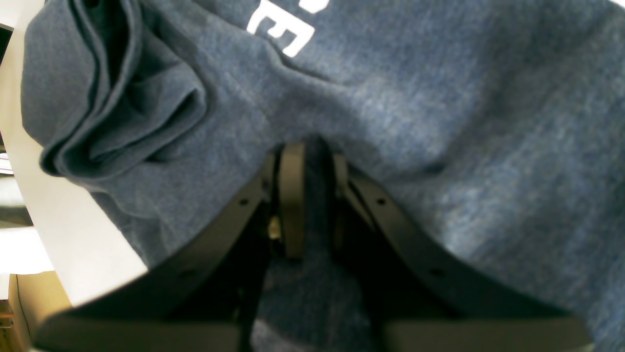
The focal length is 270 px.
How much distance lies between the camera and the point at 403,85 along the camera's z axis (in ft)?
0.348

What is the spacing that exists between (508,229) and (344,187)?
53 millimetres

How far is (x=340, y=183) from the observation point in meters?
0.094

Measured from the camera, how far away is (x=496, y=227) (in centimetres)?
8.5

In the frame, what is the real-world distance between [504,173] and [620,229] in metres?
0.033

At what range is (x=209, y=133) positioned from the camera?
142 mm

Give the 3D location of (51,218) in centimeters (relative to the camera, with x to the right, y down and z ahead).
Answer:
(-24.2, 3.9, 24.5)

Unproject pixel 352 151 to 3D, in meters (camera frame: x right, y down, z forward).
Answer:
(0.016, -0.010, 0.109)

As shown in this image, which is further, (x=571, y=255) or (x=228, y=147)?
(x=228, y=147)

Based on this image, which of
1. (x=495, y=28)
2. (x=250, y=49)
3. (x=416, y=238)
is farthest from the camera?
(x=250, y=49)

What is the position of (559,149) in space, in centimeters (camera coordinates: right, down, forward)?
(7.6, -0.8, 8.1)

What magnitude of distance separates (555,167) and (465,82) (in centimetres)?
4.0

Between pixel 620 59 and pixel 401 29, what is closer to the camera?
pixel 620 59

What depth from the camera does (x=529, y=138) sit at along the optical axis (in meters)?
0.084

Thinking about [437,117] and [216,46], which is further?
[216,46]

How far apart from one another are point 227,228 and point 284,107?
70 millimetres

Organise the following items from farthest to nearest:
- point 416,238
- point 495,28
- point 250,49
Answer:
point 250,49 > point 495,28 > point 416,238

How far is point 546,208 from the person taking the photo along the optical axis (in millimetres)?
82

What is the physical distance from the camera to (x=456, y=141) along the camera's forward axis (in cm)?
9.7

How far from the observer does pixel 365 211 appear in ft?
0.271

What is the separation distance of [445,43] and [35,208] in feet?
1.231

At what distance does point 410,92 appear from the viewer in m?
0.104

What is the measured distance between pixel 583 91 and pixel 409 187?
0.192 feet
